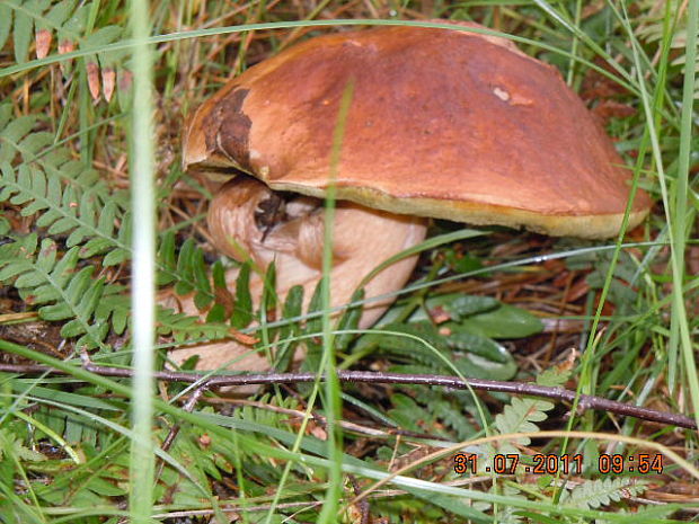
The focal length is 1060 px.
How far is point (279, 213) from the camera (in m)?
0.392
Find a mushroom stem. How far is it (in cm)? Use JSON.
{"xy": [301, 251], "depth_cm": 38.0}
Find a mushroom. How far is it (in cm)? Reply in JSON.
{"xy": [400, 151], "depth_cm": 31.8}
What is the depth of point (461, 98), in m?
0.332
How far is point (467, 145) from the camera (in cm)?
32.1
